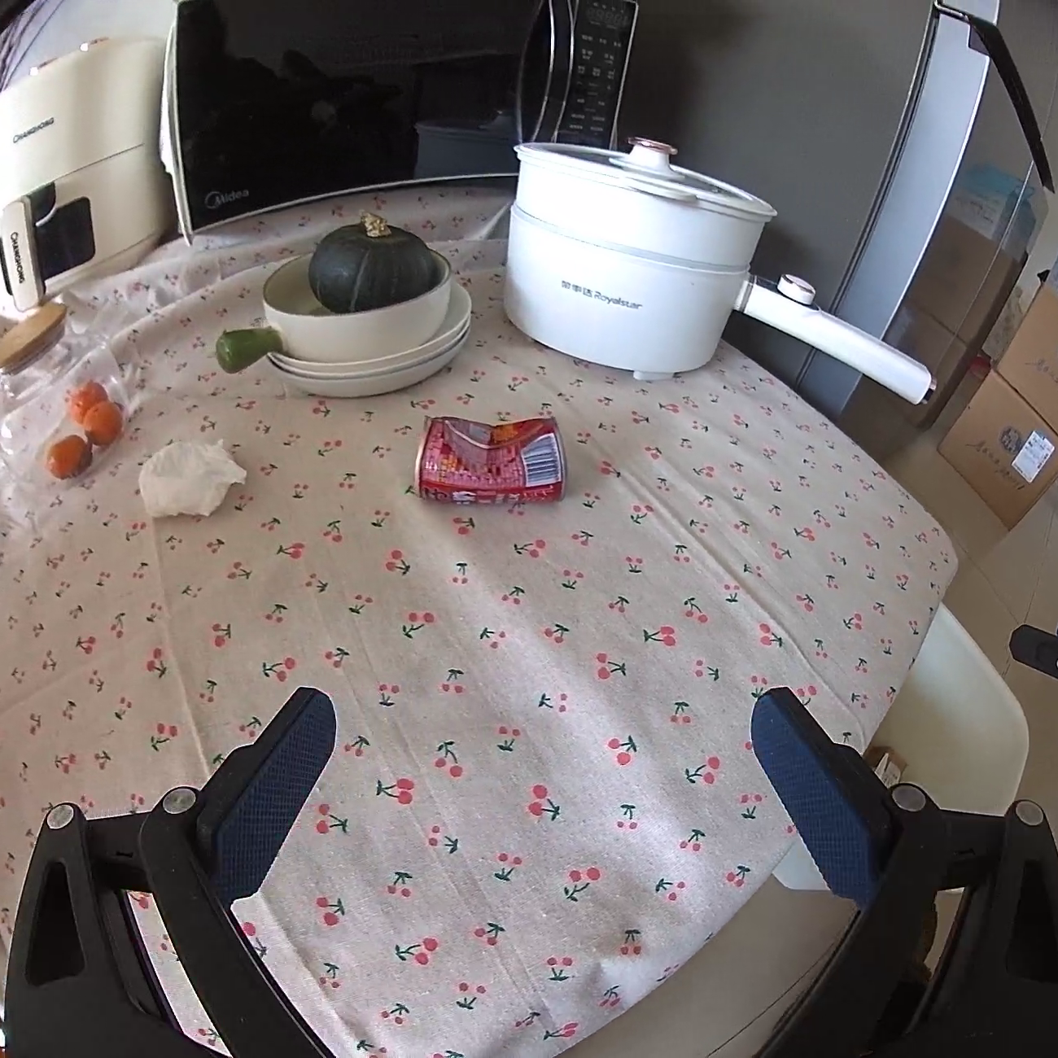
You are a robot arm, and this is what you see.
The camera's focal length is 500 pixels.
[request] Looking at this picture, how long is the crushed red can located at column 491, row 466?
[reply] 8.1 cm
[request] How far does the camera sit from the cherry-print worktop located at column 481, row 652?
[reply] 24.6 cm
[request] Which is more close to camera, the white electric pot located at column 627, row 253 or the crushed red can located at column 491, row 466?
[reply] the crushed red can
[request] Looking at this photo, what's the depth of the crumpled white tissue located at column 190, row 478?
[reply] 25.0 cm
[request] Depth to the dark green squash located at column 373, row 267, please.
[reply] 29.9 cm
